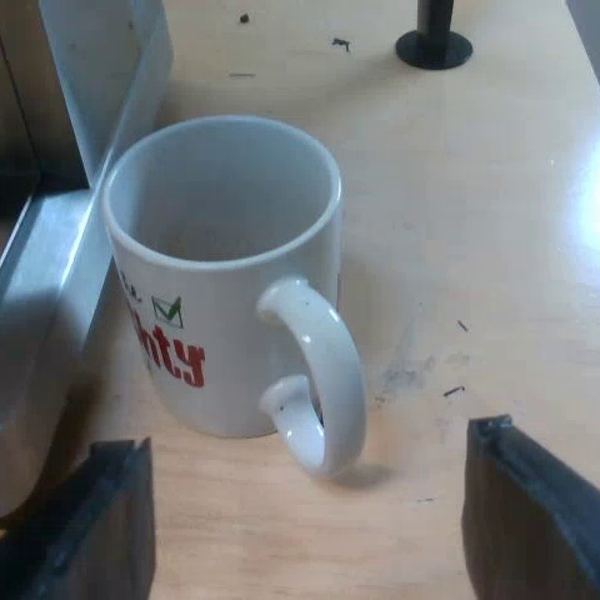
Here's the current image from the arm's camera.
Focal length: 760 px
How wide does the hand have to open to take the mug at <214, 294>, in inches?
~3.0 in
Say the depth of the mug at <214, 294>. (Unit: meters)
~0.243 m
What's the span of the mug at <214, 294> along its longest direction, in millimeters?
~124 mm
